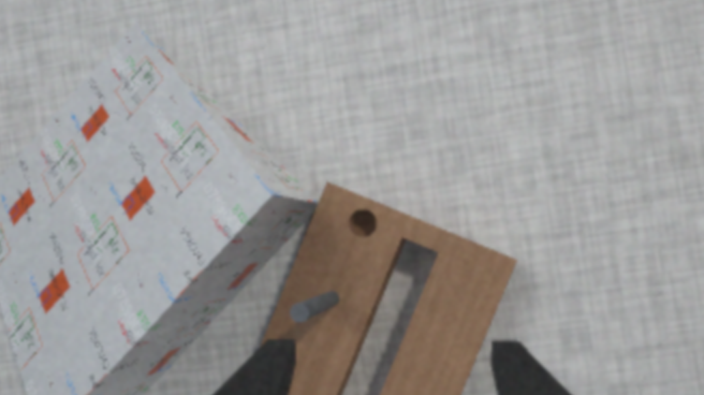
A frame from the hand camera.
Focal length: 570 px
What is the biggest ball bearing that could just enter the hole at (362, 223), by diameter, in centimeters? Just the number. 1.5
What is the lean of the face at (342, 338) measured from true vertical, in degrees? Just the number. 90
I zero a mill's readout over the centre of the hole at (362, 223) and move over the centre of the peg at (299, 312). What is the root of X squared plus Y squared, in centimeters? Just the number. 4.3
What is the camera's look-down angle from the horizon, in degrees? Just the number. 77
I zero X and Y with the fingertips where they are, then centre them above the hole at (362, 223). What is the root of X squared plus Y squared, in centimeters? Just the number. 5.3
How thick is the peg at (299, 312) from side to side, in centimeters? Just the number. 0.8
